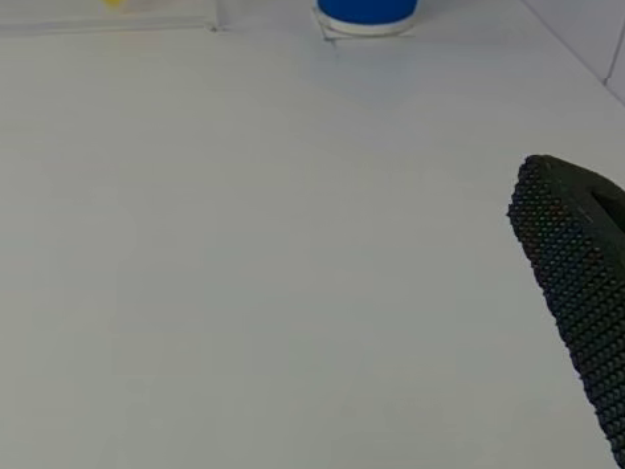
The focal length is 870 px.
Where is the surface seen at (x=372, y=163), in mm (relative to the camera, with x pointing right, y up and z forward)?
(26, 33, 419)

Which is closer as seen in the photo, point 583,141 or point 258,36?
point 583,141

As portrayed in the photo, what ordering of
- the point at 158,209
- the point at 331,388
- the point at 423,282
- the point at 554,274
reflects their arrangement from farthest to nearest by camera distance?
the point at 158,209 > the point at 423,282 > the point at 331,388 > the point at 554,274

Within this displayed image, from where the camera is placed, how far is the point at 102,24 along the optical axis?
1.702ft

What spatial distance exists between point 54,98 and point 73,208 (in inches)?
4.10

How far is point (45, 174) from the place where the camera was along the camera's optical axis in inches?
15.39

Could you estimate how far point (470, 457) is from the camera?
0.285 meters

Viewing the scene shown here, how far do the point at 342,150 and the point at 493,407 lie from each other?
16.2 centimetres

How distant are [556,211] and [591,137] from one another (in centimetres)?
35.5

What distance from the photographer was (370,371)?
310 millimetres

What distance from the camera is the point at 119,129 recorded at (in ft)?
1.400

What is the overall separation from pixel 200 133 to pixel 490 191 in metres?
0.138

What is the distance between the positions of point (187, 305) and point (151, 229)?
0.167 feet

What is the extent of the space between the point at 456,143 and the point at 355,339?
15.2 cm

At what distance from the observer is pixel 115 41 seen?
0.508m

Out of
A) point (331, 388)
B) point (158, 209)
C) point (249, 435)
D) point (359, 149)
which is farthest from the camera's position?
point (359, 149)

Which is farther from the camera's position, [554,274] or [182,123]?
[182,123]

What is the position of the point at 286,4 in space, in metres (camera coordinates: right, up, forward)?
(-0.018, 0.148, 0.565)

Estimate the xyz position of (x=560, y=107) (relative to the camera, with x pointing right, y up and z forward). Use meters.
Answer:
(0.122, 0.064, 0.475)

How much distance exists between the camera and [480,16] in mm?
564

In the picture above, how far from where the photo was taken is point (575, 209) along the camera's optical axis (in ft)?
0.367

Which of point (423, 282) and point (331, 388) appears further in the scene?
point (423, 282)

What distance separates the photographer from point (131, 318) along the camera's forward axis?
0.319m
